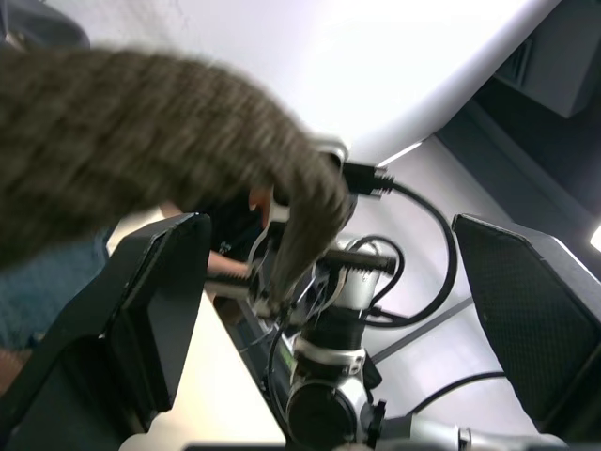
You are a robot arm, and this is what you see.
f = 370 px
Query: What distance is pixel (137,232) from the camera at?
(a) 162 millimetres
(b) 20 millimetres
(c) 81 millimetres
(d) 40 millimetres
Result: c
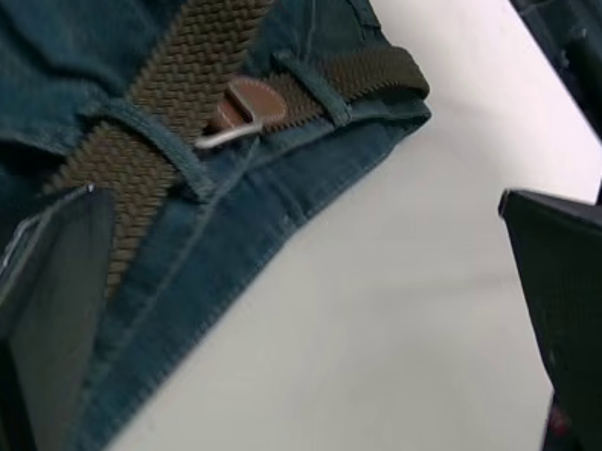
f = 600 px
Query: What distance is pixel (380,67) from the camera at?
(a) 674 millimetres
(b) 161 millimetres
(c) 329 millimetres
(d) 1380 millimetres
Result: c
